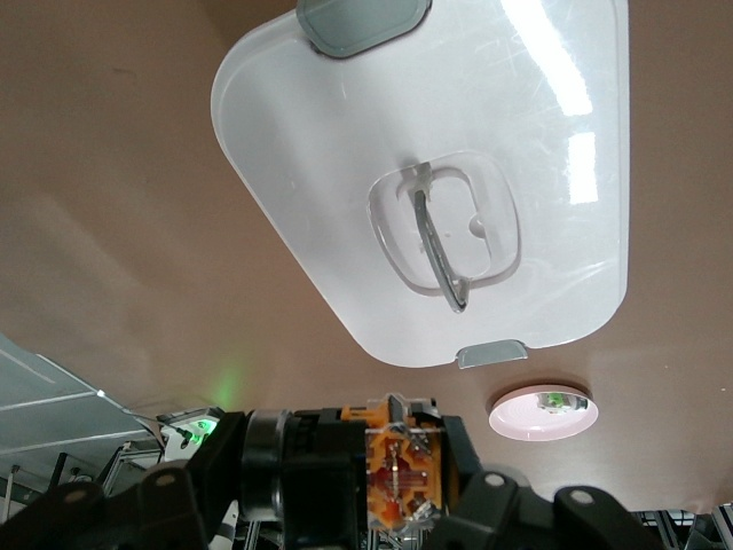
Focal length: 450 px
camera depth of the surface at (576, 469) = 0.97 m
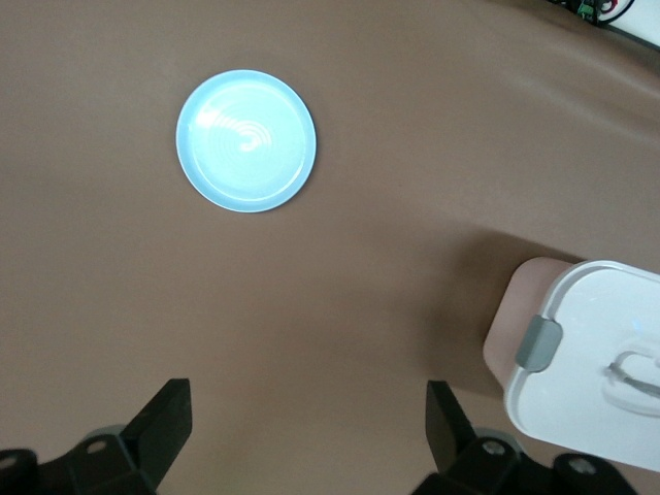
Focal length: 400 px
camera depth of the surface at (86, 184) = 0.55 m
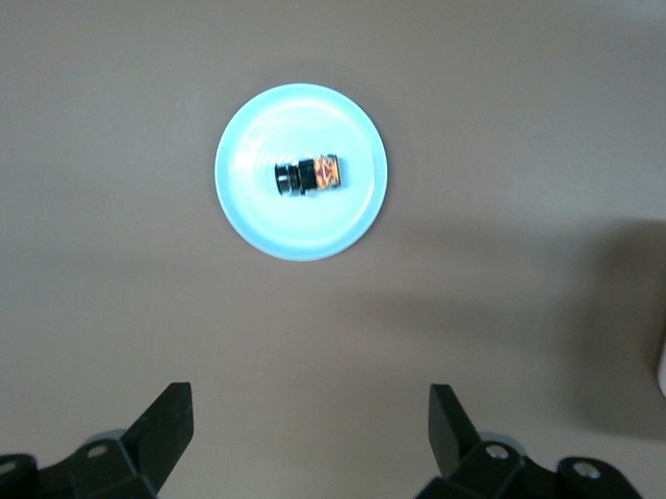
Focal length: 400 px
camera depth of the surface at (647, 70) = 0.42 m
